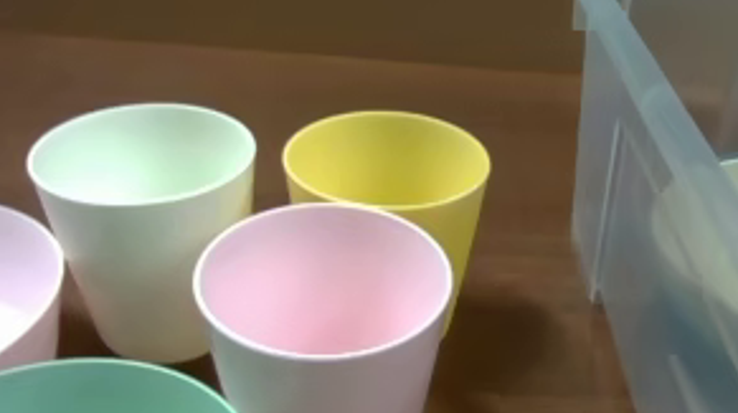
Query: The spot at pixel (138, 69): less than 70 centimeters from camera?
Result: Yes.
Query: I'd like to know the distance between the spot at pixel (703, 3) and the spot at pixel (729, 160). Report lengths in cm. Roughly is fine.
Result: Best guess: 7 centimeters.
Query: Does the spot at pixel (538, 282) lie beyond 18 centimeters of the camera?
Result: Yes.
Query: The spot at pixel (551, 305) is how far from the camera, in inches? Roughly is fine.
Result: 14 inches, roughly.
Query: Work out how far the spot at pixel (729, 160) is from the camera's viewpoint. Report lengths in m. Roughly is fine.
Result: The depth is 0.37 meters.
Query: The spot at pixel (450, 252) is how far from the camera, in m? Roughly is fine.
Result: I'd estimate 0.30 meters.
